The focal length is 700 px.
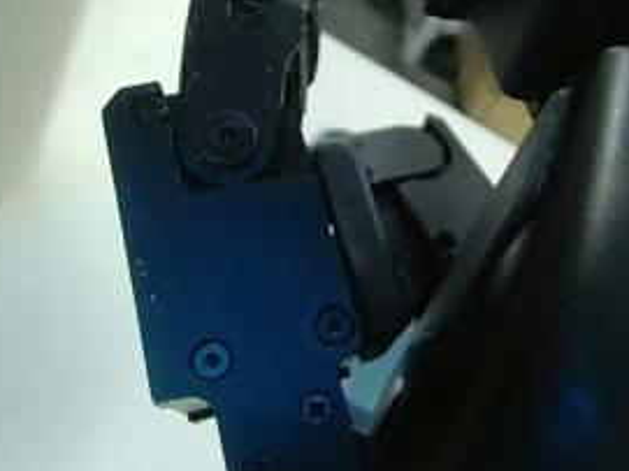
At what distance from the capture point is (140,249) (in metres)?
0.08

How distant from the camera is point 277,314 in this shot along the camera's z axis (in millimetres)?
75

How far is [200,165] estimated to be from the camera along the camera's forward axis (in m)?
0.08

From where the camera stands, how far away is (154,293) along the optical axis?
0.07 metres

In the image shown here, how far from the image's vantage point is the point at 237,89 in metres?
0.08

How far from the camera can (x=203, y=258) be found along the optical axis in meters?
0.08
